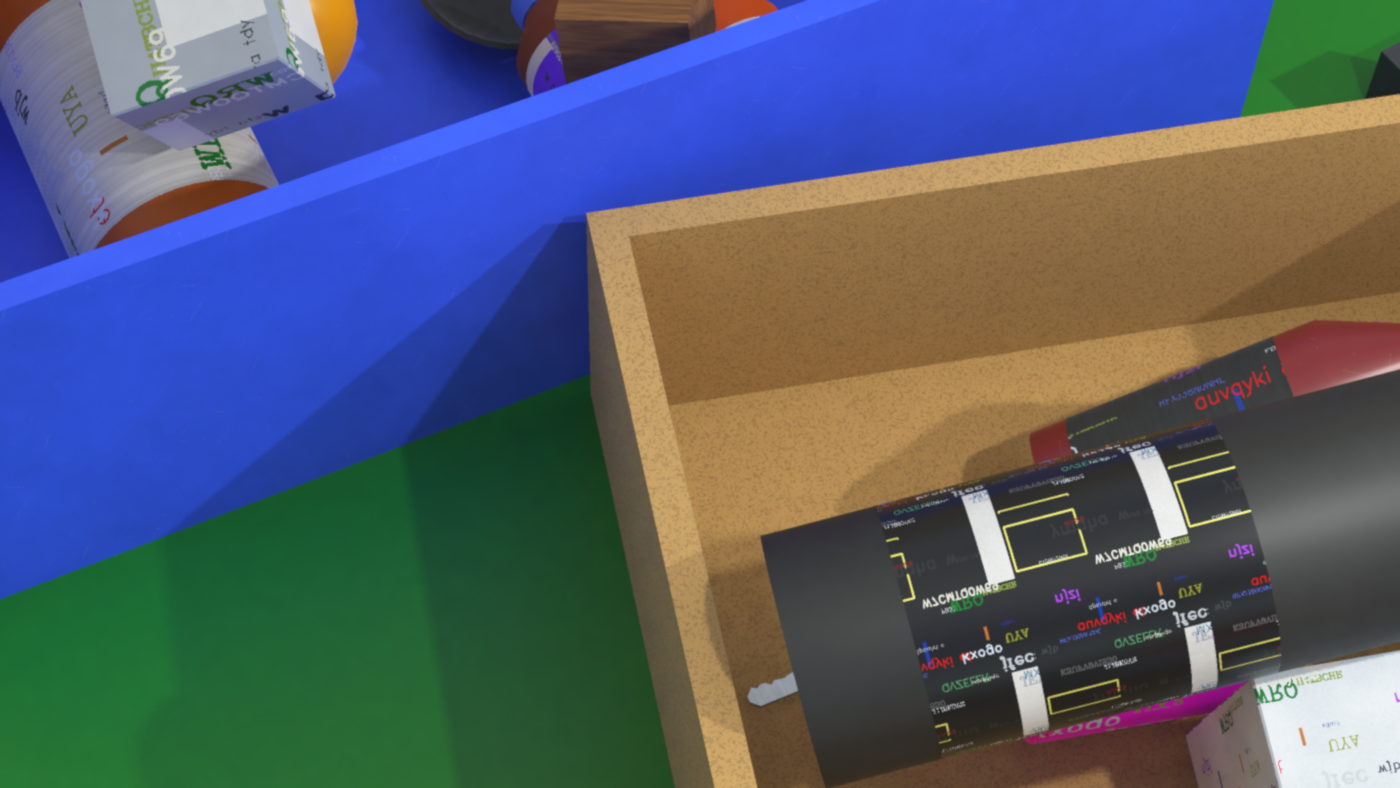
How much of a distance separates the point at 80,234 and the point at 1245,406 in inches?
17.82

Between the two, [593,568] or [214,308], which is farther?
[593,568]

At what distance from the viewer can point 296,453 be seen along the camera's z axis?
1.04 meters

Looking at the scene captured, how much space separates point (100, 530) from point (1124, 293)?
1.369 ft

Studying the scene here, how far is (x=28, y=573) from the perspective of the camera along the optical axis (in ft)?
3.37

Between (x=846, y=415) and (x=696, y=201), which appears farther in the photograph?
(x=846, y=415)

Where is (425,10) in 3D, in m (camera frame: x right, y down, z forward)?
(-0.124, -0.173, 1.201)

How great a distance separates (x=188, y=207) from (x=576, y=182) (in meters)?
0.15

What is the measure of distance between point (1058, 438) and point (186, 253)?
0.33 metres

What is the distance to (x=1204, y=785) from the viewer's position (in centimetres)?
97.2

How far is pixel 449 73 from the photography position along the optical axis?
1181mm

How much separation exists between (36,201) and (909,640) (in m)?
0.48

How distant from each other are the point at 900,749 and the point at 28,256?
46.0 cm

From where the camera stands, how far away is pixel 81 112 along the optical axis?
1056 millimetres

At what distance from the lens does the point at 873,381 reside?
3.585ft

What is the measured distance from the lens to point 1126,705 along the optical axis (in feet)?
2.88

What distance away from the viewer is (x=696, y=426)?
107.9cm

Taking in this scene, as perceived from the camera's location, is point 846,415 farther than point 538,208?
Yes

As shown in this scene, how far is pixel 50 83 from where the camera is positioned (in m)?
1.07

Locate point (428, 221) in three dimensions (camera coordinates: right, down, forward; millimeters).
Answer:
(-98, -63, 967)

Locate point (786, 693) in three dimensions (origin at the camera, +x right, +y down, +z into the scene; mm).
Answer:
(33, 113, 1009)
